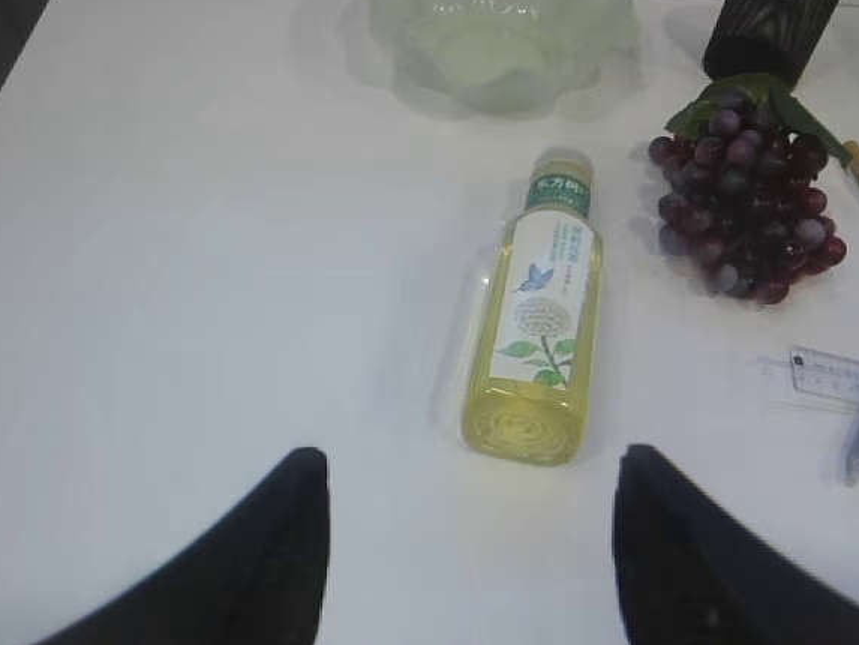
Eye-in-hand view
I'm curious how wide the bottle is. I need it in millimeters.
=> 56 mm
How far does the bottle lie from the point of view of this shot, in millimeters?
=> 340 mm
